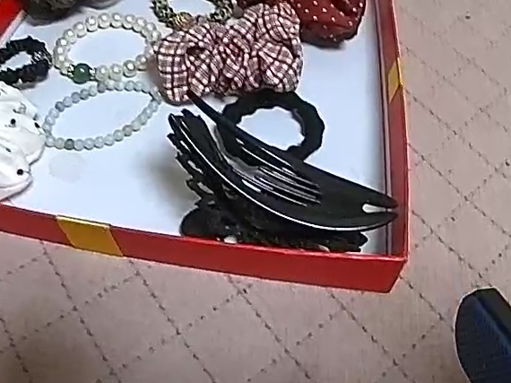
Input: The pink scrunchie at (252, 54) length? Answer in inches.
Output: 3.1
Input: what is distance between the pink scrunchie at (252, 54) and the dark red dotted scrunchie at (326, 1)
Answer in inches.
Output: 2.9
